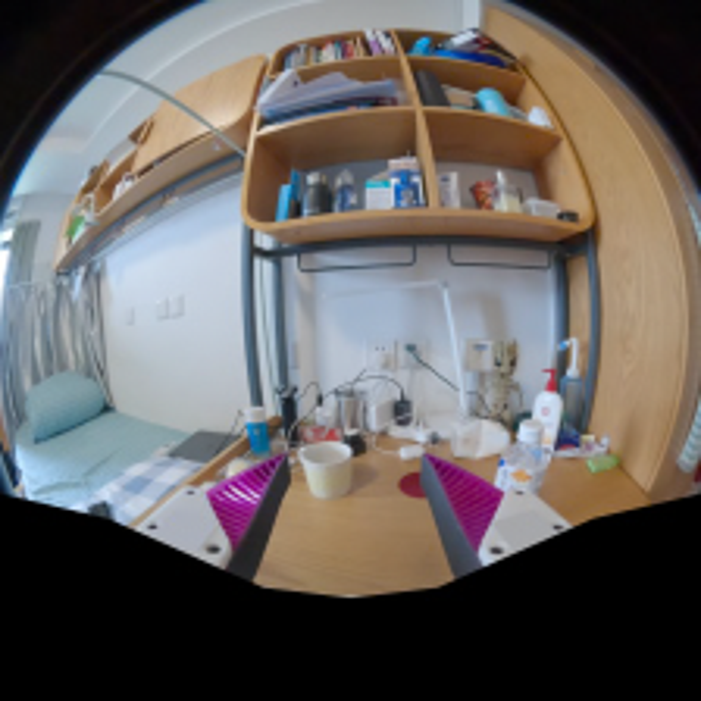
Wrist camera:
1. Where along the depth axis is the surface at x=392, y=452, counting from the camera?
60.2 cm.
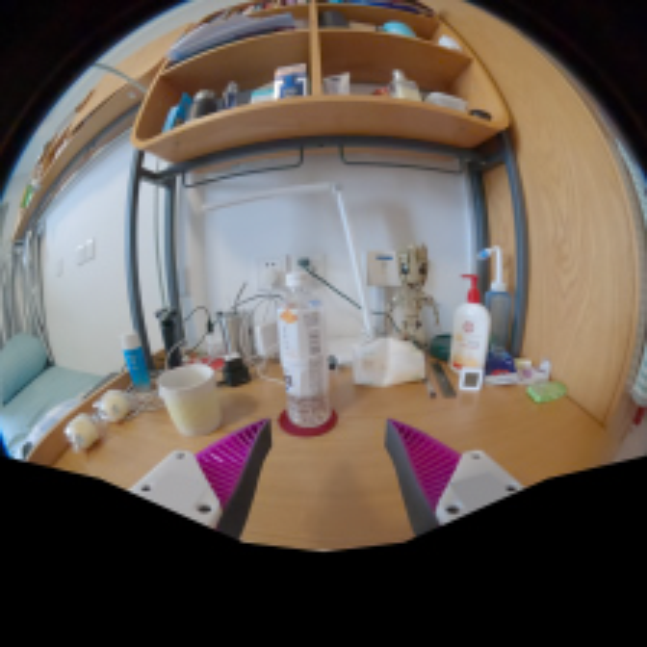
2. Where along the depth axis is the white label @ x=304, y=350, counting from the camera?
29.6 cm.
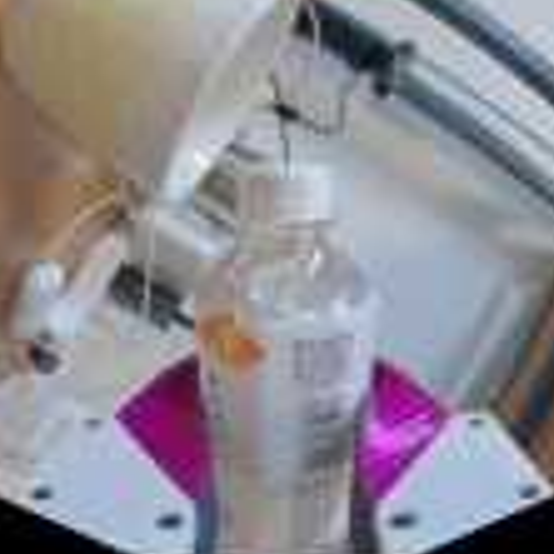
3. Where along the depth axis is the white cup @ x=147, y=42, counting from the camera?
9.7 cm.
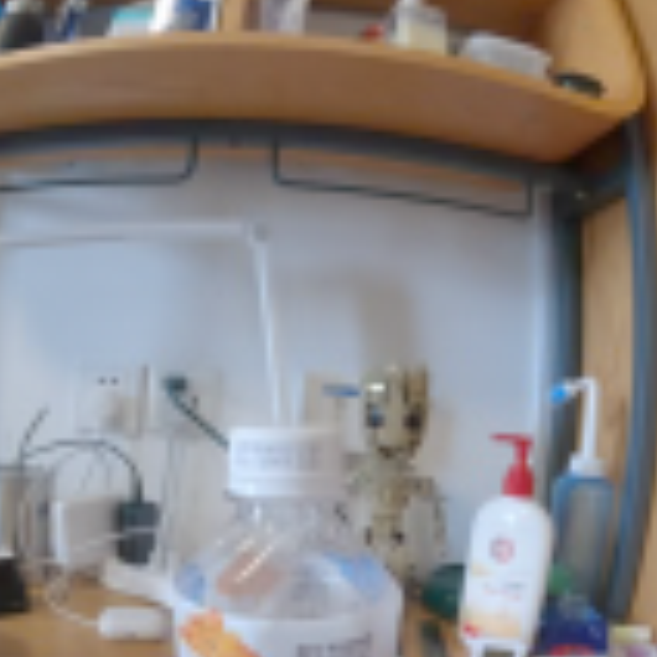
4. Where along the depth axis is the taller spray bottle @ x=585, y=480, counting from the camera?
48.2 cm.
